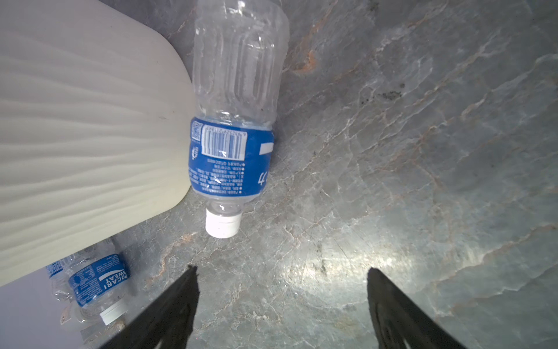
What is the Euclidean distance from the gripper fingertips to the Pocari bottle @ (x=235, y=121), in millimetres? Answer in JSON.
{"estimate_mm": 90}
